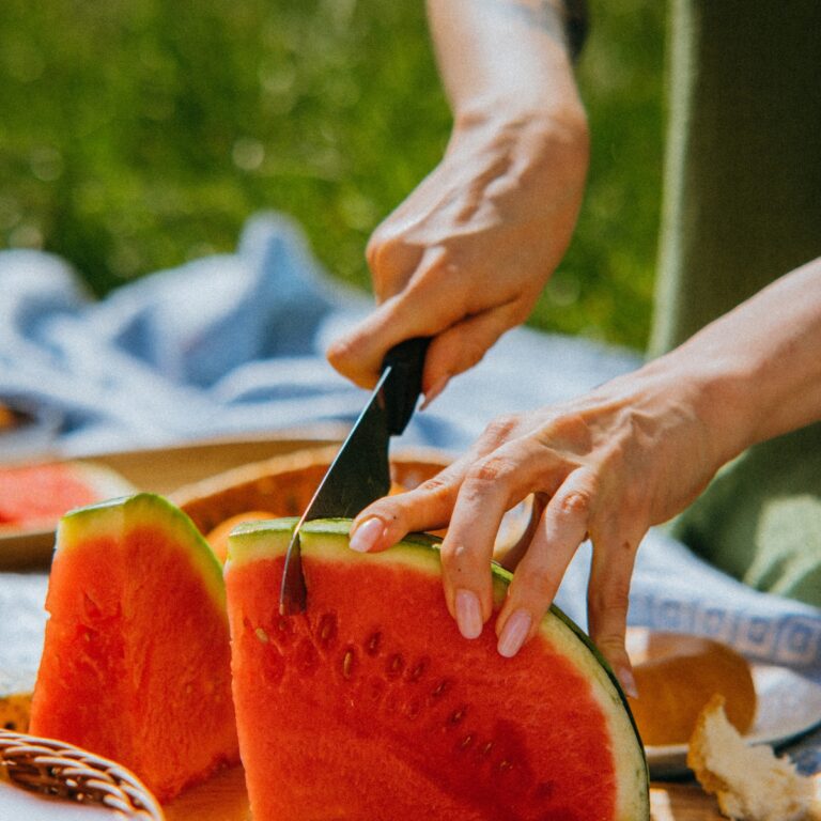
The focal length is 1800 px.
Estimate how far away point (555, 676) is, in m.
0.696
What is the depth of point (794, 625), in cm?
94.4
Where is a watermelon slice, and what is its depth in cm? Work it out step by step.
Pixel: (137, 644)
Edges: (115, 500), (163, 800)
Size in pixels = sqrt((163 - 115)^2 + (800 - 500)^2) = 304 px
Actual size ≈ 12.9 cm
Depth = focal length * actual size / size in pixels = 1800 * 12.9 / 304 = 76.4 cm
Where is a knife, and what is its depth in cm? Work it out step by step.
Pixel: (360, 459)
Edges: (279, 610), (424, 337)
Size in pixels = sqrt((424 - 279)^2 + (610 - 337)^2) = 309 px
Actual size ≈ 13.9 cm
Depth = focal length * actual size / size in pixels = 1800 * 13.9 / 309 = 81.0 cm
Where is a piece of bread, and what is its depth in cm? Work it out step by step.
Pixel: (748, 773)
Edges: (693, 732), (818, 820)
Size in pixels = sqrt((818 - 693)^2 + (820 - 732)^2) = 153 px
Actual size ≈ 6.5 cm
Depth = focal length * actual size / size in pixels = 1800 * 6.5 / 153 = 76.5 cm
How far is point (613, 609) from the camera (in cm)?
73.3
